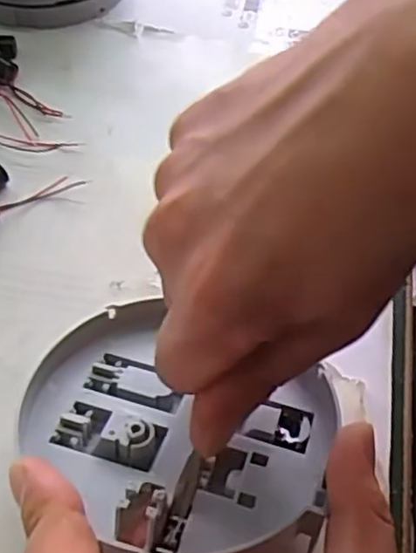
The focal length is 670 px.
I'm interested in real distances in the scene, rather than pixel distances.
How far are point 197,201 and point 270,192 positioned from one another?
0.84 inches

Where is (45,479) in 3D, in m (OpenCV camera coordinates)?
(-0.044, 0.055, 0.187)

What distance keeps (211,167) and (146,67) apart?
0.222m

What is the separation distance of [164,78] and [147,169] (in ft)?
0.253

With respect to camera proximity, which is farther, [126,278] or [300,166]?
[126,278]

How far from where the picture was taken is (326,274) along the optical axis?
0.578 ft

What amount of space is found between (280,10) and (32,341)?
273 millimetres

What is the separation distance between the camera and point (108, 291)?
0.952 ft

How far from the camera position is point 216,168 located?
0.184 meters

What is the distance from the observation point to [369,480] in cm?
20.3

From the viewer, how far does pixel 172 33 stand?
15.76 inches

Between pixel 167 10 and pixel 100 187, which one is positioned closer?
pixel 100 187

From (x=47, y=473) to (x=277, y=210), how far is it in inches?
3.78

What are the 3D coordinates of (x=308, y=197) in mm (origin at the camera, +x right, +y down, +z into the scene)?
(26, -21, 172)

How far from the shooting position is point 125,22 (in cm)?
40.5

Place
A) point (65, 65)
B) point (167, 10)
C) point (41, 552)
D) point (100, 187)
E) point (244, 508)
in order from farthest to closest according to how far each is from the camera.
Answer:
point (167, 10), point (65, 65), point (100, 187), point (244, 508), point (41, 552)

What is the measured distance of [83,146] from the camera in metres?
0.340

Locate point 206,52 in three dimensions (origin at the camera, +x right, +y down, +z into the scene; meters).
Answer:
(-0.001, -0.133, 0.394)

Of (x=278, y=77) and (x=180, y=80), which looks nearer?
(x=278, y=77)

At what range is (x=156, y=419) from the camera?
233mm

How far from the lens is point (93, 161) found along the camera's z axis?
1.099 ft

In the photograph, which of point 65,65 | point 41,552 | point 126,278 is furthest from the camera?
point 65,65
